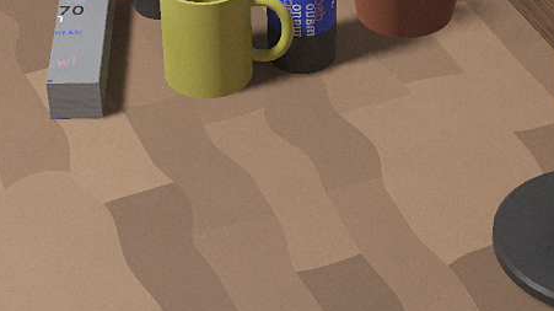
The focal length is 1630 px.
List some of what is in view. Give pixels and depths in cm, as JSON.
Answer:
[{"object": "mug", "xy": [214, 30], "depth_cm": 133.8}]

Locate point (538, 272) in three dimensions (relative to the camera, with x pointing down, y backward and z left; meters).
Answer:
(0.085, -1.192, -0.191)

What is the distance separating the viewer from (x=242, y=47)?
4.485 ft

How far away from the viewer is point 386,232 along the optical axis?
124.8 centimetres

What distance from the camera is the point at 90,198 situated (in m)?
1.285

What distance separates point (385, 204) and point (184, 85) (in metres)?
0.217

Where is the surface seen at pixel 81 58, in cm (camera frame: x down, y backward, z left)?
(-8.1, -136.4, 16.3)

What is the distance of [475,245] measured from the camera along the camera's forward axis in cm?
123.6

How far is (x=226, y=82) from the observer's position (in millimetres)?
1376

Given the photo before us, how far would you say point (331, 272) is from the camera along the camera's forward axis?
1.216m

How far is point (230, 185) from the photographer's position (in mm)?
1295

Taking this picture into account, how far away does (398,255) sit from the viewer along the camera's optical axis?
4.033ft
